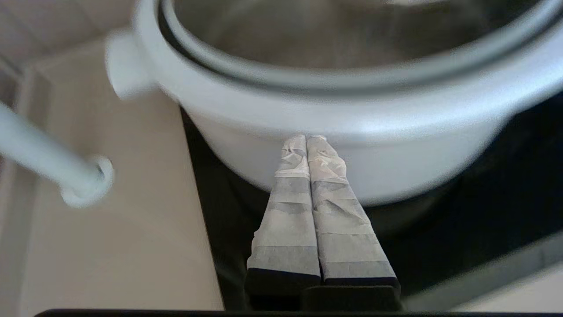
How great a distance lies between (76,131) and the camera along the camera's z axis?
0.341 metres

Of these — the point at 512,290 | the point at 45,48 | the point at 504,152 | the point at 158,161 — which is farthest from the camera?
the point at 45,48

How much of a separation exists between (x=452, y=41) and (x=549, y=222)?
0.603 ft

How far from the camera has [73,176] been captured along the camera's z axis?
0.276 m

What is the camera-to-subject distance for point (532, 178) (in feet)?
0.793

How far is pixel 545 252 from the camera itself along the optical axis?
0.702ft

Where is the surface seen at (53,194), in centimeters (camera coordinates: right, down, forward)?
(-24.0, 3.4, 29.8)

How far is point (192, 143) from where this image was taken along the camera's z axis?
1.010 ft

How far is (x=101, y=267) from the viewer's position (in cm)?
25.1

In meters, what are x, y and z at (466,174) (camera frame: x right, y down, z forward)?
(0.163, 0.011, 0.251)

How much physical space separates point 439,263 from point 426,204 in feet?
0.161

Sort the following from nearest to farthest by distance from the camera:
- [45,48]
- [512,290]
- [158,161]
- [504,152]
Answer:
[512,290]
[504,152]
[158,161]
[45,48]

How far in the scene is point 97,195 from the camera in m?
0.290

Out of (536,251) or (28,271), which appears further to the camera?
(28,271)

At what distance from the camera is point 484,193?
241 mm

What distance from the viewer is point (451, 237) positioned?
0.748 feet

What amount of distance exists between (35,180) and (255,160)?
26.5cm

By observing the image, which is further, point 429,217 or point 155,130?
point 155,130

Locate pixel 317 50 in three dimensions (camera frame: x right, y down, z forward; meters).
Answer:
(0.042, -0.129, 0.332)

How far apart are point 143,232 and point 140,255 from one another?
2.1 centimetres

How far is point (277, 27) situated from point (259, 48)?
3.9 cm

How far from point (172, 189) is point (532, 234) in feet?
1.023

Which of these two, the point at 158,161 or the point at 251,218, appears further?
the point at 158,161
